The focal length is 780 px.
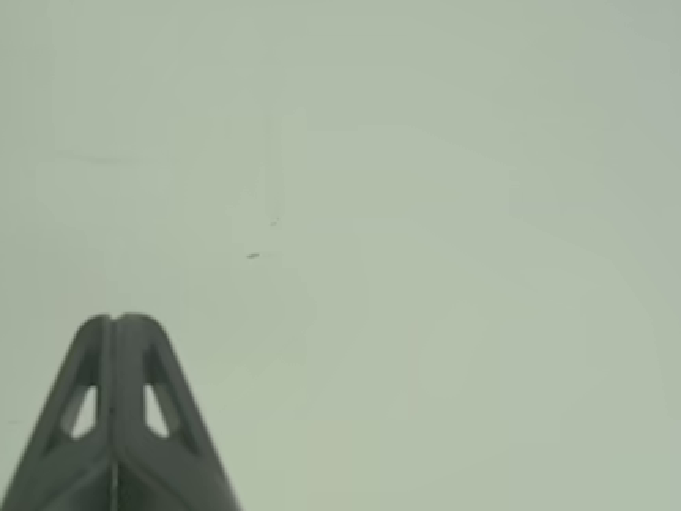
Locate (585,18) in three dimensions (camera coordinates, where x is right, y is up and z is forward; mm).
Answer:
(150, 152, 555)

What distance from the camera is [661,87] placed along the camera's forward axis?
58.3cm

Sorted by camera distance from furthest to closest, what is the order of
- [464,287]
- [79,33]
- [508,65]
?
[464,287] → [508,65] → [79,33]

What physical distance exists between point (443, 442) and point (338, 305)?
158 millimetres

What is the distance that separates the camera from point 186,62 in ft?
1.684

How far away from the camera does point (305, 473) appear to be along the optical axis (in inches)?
27.06

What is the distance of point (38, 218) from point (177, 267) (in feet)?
0.367

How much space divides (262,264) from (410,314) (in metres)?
0.124

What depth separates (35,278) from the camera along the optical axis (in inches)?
21.86

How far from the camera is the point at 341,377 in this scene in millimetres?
654

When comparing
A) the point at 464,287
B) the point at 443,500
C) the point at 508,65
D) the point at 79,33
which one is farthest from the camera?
the point at 443,500

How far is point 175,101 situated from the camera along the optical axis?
52.3cm

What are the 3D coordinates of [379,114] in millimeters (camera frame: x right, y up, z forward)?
(24, 97, 562)

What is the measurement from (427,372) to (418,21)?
0.277 metres

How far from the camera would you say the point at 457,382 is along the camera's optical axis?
0.669 m

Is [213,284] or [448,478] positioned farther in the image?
[448,478]

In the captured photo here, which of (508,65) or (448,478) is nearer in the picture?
(508,65)

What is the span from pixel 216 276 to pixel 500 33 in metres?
0.253

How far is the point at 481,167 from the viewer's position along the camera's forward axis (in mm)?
593

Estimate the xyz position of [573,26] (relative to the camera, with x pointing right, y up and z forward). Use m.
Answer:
(0.143, 0.147, 0.556)

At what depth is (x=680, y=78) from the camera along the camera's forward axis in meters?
0.582

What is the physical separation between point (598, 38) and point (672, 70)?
0.054 meters

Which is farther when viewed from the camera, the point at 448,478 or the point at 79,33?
the point at 448,478
